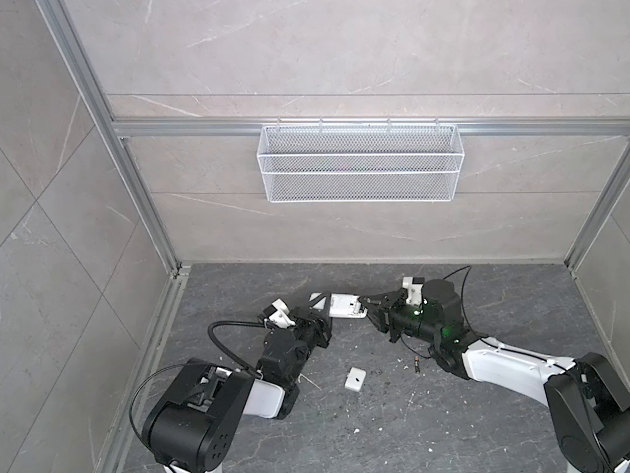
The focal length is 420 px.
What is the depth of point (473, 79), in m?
0.870
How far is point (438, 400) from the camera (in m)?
0.959
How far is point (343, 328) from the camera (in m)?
1.085
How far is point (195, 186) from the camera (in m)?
1.070
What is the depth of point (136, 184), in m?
1.023
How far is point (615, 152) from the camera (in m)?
1.001
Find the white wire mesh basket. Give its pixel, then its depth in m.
(299, 171), 1.014 m
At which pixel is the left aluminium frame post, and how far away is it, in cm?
(78, 56), 80.9 cm
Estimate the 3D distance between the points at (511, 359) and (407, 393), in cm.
39.5
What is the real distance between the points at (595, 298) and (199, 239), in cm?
114.2
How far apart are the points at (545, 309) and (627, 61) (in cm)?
58.2
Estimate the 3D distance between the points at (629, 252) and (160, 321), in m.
1.229
